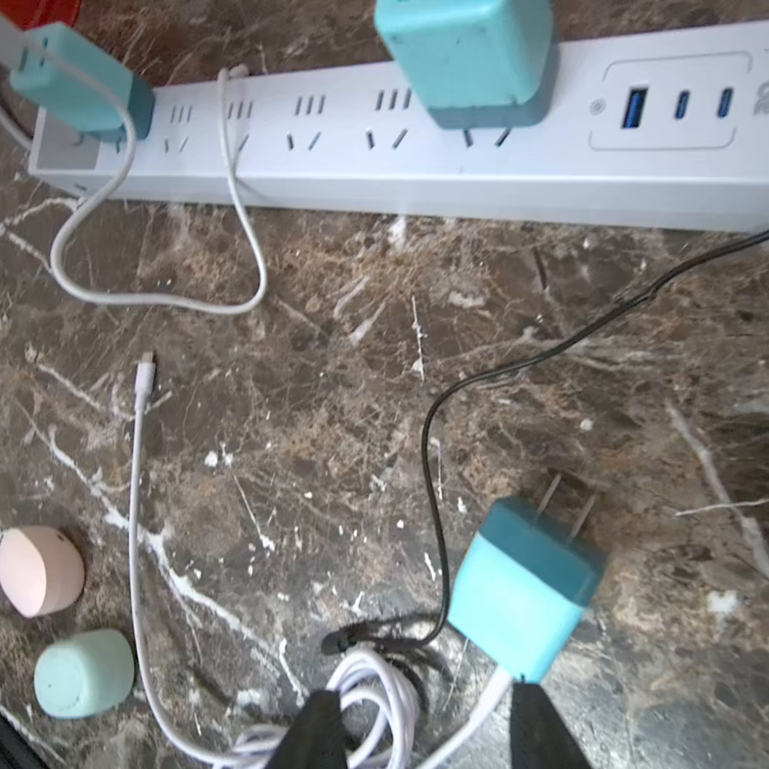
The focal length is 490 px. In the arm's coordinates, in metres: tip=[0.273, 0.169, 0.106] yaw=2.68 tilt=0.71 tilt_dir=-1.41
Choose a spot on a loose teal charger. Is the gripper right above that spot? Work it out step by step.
Loose teal charger: pixel (524, 587)
Spot straight below the gripper: (523, 625)
Offset right in the image: about 0.001 m
Offset up in the image: about 0.012 m
Image right, in the arm's axes = (cos(yaw), sin(yaw)) = (cos(2.68), sin(2.68)) = (-0.895, 0.445)
Image up, in the arm's axes = (-sin(yaw), cos(yaw)) = (-0.445, -0.895)
Move = offset right * image right + offset up * image up = 0.001 * (-0.895, 0.445) + 0.012 * (-0.445, -0.895) = (-0.006, -0.010) m
Target = tip + move = (0.273, 0.169) + (-0.006, -0.010) = (0.267, 0.159) m
Distance to move = sqrt((-0.006)^2 + (-0.010)^2) = 0.012 m
Lined up (within 0.02 m)? 0.012 < 0.02, so yes
